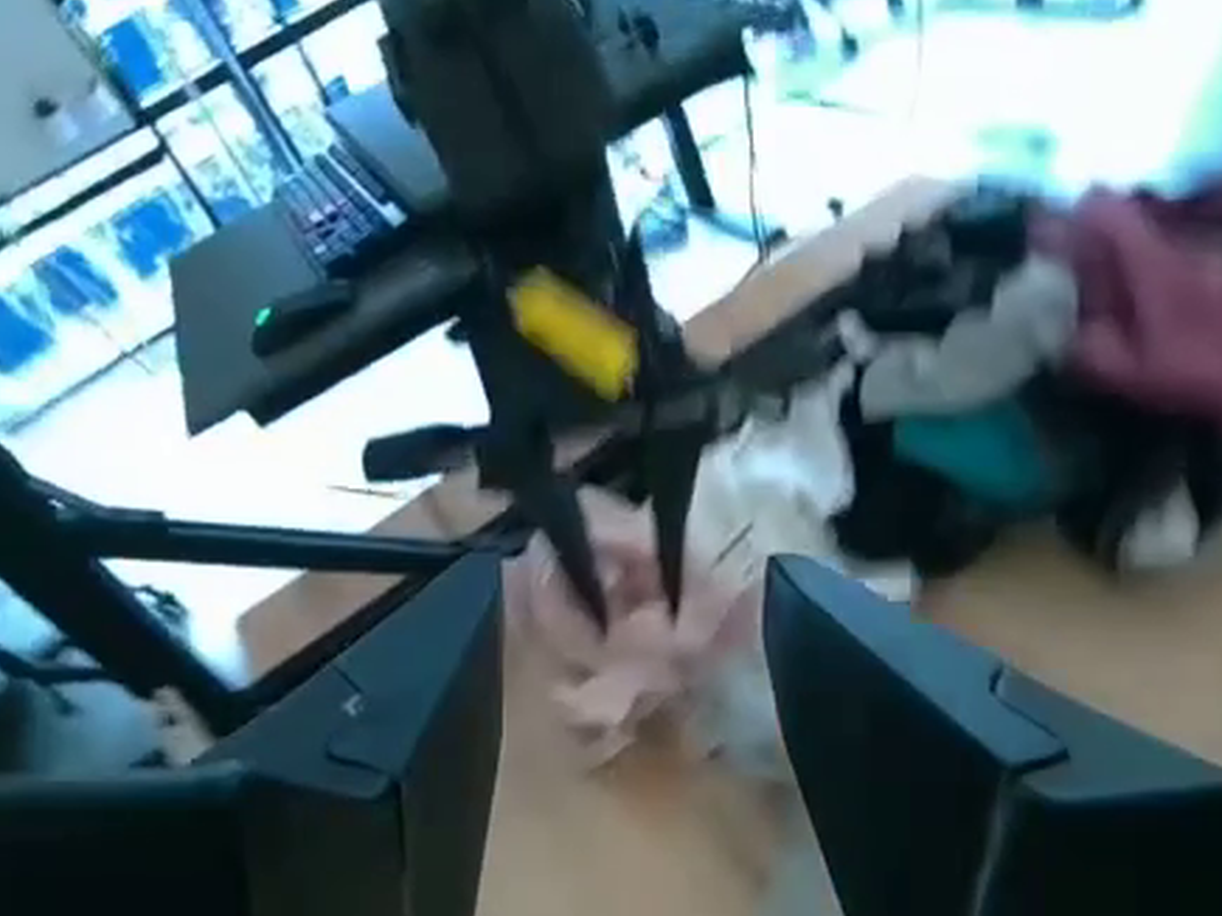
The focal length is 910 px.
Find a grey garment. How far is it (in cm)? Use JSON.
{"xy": [948, 375], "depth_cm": 53.9}
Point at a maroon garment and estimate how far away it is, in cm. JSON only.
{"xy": [1220, 344], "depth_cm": 45.0}
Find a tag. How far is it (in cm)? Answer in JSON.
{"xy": [566, 324], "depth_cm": 31.3}
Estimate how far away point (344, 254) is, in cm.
105.0
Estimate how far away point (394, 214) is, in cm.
105.4
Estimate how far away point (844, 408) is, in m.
0.614
